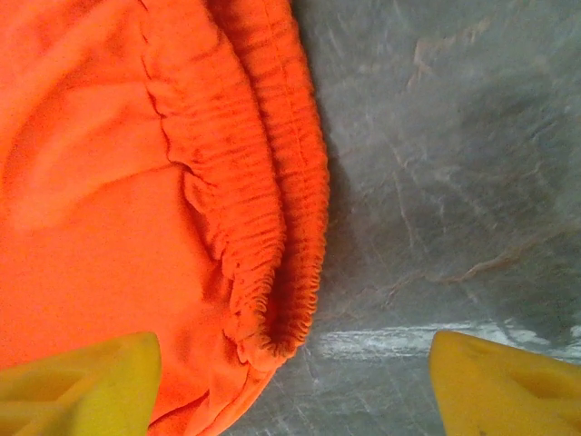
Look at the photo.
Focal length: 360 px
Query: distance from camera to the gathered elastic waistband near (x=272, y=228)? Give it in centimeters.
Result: 12.4
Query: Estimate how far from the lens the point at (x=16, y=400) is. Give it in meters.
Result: 0.064
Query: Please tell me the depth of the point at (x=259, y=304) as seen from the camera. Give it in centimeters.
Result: 12.2
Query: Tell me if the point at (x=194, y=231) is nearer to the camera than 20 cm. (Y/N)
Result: Y
